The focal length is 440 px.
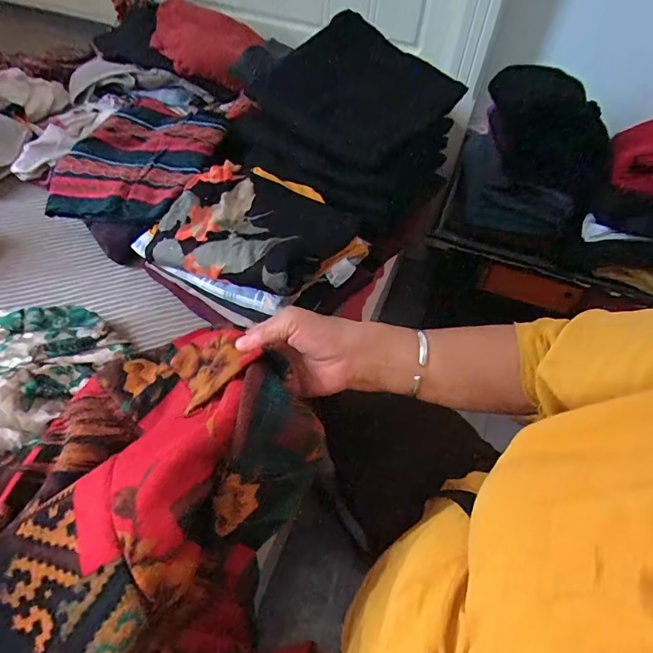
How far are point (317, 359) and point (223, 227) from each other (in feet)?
0.836

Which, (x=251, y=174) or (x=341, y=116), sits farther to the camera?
(x=341, y=116)

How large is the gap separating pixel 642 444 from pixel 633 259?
2.011 feet

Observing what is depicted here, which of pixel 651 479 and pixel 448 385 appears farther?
pixel 448 385

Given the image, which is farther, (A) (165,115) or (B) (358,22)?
(A) (165,115)

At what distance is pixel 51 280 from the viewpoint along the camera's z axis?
62.4 cm

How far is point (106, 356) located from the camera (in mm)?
492

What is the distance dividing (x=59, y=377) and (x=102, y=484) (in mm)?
191

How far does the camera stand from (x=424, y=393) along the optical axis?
0.406 metres

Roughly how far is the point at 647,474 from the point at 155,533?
0.298m

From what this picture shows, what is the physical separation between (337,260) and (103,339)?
0.971 feet

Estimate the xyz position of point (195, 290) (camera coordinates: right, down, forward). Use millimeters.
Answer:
(-169, -47, 571)

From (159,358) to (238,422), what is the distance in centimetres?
16.9

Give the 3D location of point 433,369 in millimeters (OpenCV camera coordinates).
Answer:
(96, 39, 397)

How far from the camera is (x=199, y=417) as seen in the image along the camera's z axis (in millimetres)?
357

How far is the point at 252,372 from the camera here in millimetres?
361

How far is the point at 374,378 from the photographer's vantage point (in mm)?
396

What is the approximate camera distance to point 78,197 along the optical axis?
2.036 ft

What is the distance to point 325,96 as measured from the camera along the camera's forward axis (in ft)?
2.664

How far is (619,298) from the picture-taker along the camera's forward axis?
0.769 metres

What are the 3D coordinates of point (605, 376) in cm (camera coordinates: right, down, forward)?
(18.3, 3.3, 28.9)

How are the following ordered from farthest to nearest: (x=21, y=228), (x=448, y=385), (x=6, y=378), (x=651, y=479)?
(x=21, y=228), (x=6, y=378), (x=448, y=385), (x=651, y=479)

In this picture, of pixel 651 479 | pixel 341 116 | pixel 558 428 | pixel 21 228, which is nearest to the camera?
pixel 651 479
